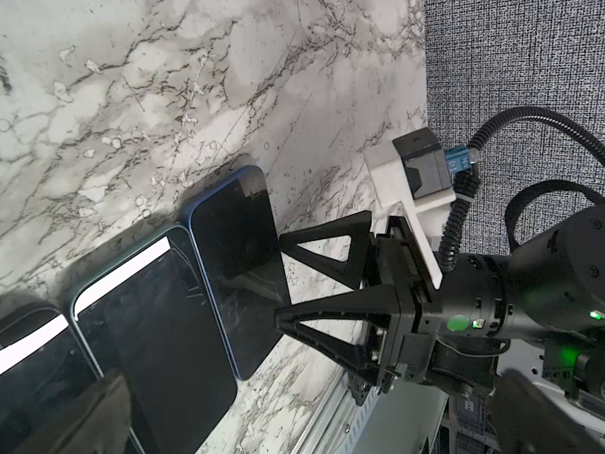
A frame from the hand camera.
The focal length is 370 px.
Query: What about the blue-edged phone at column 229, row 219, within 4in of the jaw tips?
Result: no
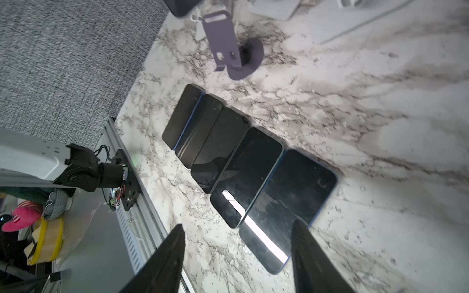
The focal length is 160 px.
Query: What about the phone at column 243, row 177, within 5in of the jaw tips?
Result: no
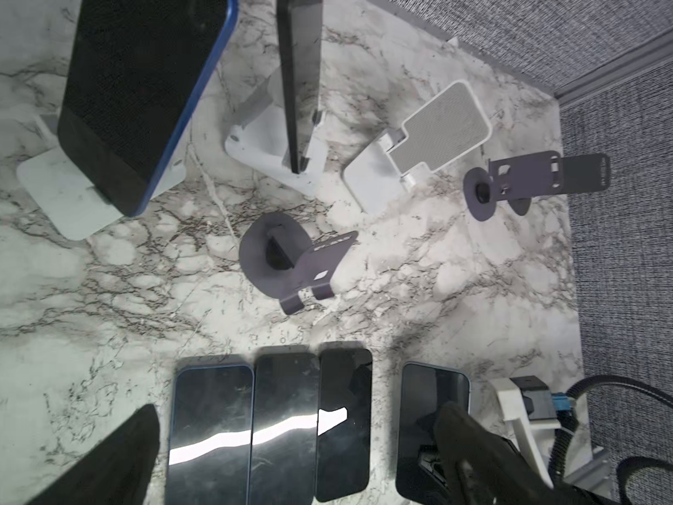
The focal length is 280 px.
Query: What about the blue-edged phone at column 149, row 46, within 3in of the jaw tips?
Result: no
